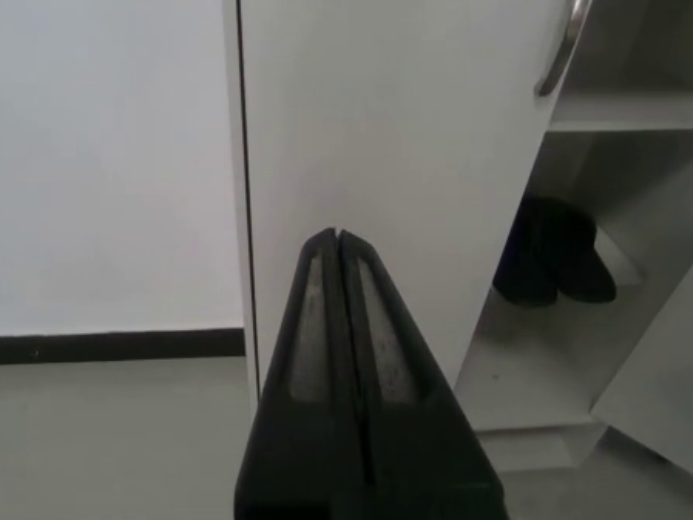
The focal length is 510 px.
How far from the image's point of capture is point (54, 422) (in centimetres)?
79.2

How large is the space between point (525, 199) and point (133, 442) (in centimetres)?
70.8

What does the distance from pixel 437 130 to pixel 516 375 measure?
51.9cm

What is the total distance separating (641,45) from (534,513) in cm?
67.0

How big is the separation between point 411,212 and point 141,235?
46.3 centimetres

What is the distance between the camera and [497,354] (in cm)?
82.1

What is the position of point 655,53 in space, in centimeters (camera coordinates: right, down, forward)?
(36.4, -24.5, 64.1)

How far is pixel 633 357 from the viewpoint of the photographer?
0.66 meters

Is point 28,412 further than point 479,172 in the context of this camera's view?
Yes

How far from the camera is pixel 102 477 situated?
741 mm

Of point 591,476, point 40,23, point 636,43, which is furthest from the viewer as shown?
point 591,476

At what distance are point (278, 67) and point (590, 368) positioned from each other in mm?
652

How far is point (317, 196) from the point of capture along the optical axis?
41.2cm

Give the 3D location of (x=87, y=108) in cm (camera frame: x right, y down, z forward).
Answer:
(-32.6, -19.0, 60.7)

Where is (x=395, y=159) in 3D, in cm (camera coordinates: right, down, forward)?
(3.7, -7.9, 40.7)

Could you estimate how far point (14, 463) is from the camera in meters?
0.74

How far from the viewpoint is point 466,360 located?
2.645 feet

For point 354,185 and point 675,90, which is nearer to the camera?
point 354,185

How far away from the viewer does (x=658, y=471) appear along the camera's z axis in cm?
87.5

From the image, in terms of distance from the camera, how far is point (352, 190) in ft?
1.36

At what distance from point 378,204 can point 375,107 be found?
8.6cm

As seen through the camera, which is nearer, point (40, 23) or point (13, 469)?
point (40, 23)

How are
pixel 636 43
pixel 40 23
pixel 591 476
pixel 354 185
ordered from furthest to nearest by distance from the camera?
pixel 591 476 → pixel 636 43 → pixel 40 23 → pixel 354 185
